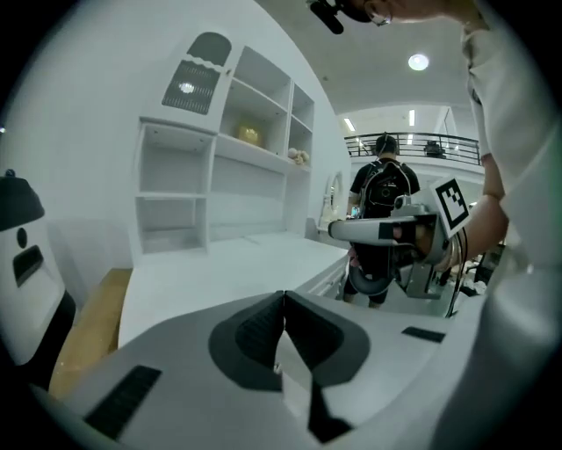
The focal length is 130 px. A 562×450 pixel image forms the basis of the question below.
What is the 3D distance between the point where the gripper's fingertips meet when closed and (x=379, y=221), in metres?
0.119

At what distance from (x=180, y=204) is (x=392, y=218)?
786 millimetres

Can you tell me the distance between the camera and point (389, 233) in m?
0.121

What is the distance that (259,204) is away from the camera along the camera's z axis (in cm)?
94.7

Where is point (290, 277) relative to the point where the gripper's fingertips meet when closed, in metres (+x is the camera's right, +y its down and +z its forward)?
(0.022, 0.120, 0.318)

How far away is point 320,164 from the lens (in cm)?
146.4

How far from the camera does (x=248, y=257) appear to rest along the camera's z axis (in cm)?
54.7

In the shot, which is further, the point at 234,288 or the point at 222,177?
the point at 222,177

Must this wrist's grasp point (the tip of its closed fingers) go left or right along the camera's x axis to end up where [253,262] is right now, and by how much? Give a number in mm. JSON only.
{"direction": "left", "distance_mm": 119}

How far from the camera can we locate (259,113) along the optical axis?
67.7 cm

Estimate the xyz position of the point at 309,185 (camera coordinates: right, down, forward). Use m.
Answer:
(0.209, -0.294, 0.945)

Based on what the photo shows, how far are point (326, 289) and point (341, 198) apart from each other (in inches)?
71.51

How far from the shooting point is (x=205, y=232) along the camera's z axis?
50.0 centimetres

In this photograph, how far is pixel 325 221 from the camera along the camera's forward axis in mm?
1686

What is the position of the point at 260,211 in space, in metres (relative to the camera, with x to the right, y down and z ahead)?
(-0.153, -0.105, 0.964)

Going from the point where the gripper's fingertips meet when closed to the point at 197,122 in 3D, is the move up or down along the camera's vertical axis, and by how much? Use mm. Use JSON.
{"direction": "up", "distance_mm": 422}

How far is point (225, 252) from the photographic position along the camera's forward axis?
57.2cm

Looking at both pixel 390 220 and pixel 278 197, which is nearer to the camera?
pixel 390 220

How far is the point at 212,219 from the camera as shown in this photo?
0.721m

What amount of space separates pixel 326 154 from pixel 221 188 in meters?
1.401

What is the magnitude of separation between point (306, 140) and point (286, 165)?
0.303 m

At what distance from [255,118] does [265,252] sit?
846mm

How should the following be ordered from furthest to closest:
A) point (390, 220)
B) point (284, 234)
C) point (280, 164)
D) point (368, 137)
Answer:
1. point (368, 137)
2. point (284, 234)
3. point (280, 164)
4. point (390, 220)

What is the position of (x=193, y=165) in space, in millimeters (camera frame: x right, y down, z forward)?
(-449, -308, 577)

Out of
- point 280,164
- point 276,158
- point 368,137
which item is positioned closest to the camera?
point 276,158

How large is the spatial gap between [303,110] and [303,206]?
2.633 feet
